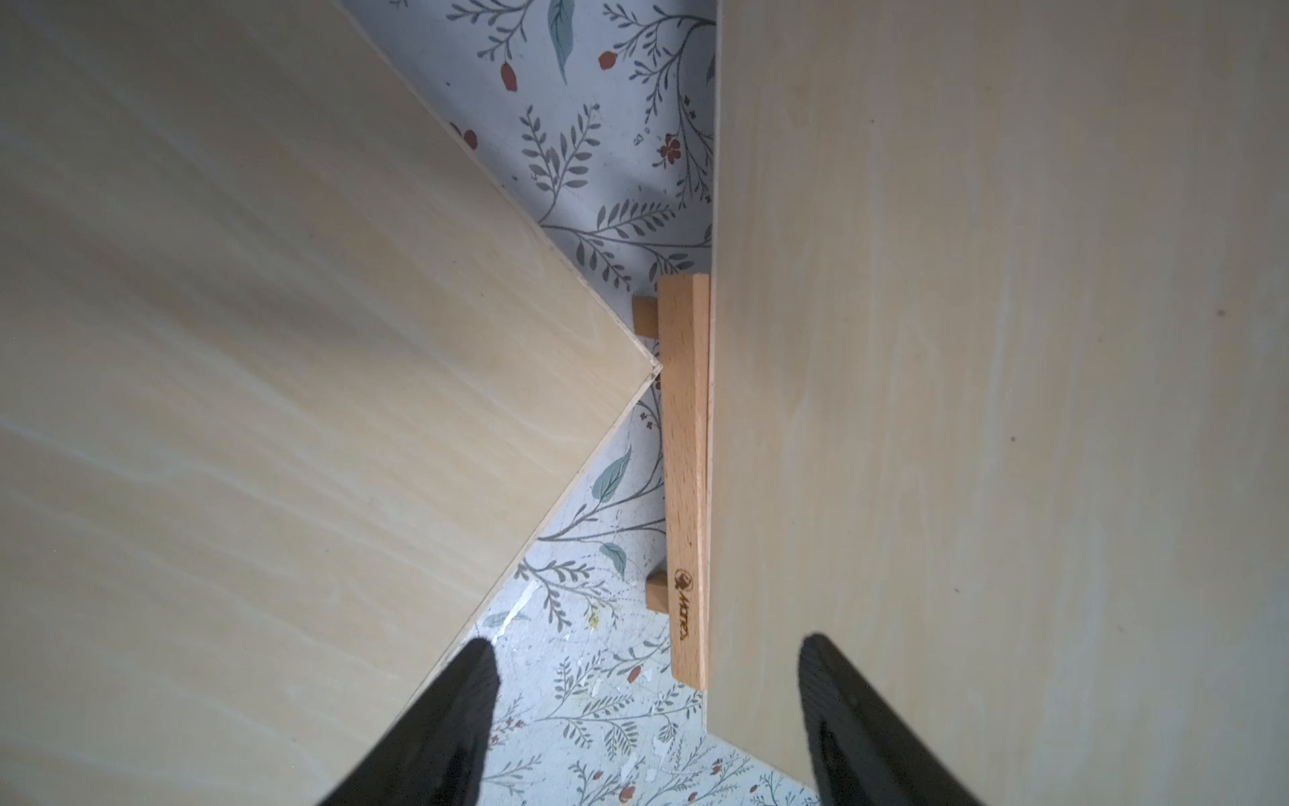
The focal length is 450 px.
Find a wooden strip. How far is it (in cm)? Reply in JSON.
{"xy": [682, 289], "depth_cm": 18.6}
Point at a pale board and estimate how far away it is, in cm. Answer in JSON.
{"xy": [1000, 283], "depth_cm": 13.4}
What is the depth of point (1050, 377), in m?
0.133
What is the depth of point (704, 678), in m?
0.222
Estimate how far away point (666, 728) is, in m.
0.302
